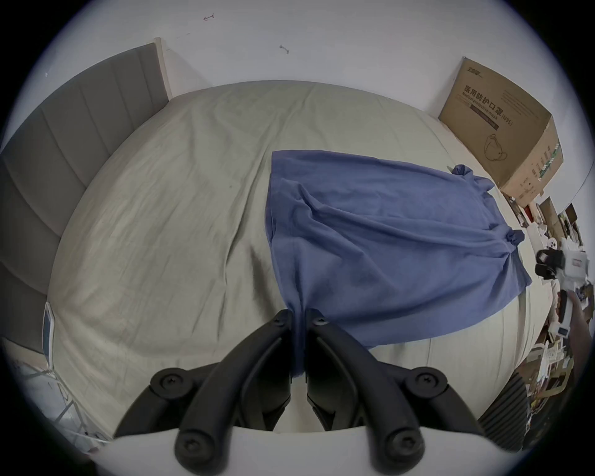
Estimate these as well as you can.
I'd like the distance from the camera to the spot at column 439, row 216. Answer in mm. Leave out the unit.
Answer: 219
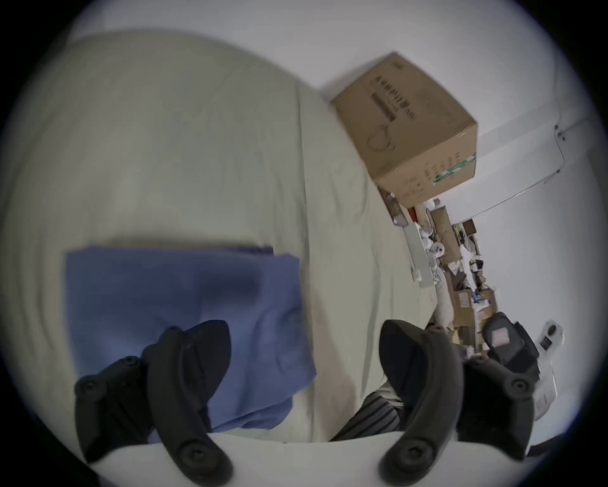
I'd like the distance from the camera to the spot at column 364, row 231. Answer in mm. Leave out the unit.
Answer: 407
